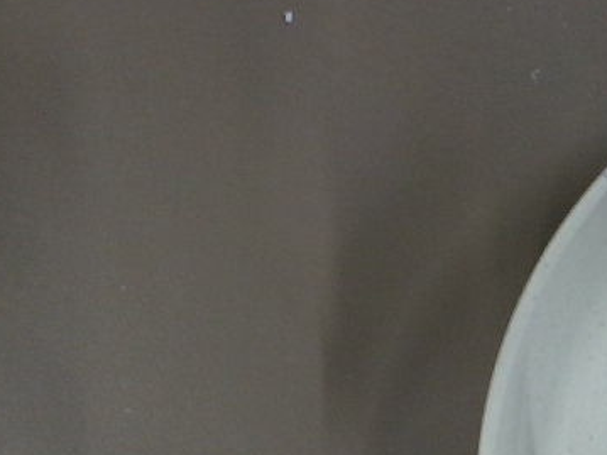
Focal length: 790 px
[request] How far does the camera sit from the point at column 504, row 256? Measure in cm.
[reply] Maybe 18.9 cm.
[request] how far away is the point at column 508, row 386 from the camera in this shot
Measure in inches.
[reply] About 6.8 in.
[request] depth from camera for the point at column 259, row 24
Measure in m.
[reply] About 0.183 m from the camera.
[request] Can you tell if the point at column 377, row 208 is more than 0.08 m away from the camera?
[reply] yes
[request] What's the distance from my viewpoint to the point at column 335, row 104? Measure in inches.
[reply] 7.3 in, roughly.
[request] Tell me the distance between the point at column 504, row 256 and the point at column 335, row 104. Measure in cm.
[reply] Just about 5.5 cm.
